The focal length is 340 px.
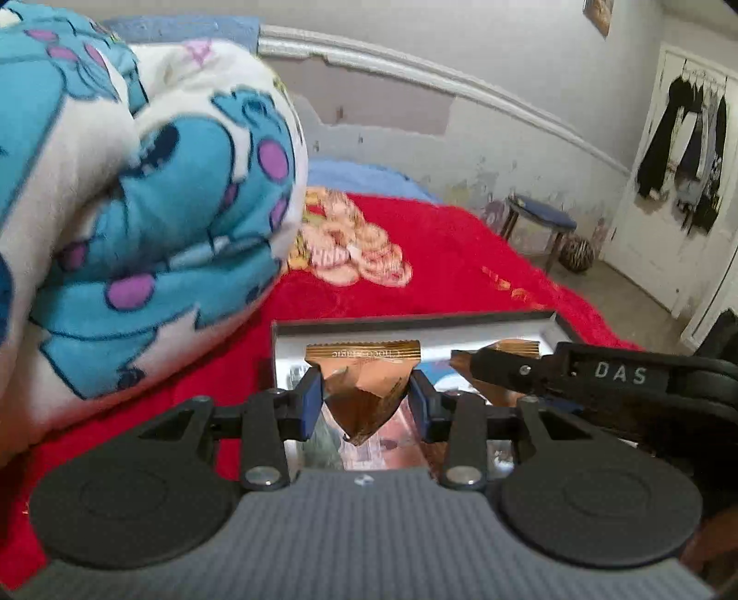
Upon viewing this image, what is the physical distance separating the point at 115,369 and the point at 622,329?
216.6 cm

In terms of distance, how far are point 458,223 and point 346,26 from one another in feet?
2.420

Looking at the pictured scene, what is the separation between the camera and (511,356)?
0.158 meters

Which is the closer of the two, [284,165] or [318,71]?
[284,165]

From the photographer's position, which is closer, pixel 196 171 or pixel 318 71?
pixel 196 171

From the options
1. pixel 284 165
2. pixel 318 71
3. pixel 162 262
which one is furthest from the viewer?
pixel 318 71

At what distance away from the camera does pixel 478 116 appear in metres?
1.211

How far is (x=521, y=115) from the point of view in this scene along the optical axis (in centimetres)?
129.4

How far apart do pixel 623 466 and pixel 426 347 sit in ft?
0.890

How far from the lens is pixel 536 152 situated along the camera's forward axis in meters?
1.467

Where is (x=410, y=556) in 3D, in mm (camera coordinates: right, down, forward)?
(7, 39, 40)

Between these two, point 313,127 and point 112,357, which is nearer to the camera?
point 112,357

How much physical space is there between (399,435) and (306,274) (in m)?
0.226

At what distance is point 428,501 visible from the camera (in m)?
0.053

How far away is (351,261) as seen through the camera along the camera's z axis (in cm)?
44.3

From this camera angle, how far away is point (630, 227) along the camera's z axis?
2201mm

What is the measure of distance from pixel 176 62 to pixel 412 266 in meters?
0.392

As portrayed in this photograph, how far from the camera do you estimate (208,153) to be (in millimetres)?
211

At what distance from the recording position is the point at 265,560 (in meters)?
0.038

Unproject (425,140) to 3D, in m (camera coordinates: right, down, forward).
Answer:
(0.225, -0.569, 1.178)

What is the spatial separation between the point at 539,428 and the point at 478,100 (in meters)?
1.418

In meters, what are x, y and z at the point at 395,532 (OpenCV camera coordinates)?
(0.005, 0.039, 0.046)

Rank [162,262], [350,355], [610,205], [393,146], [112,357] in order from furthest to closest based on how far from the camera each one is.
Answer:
[610,205], [393,146], [162,262], [112,357], [350,355]
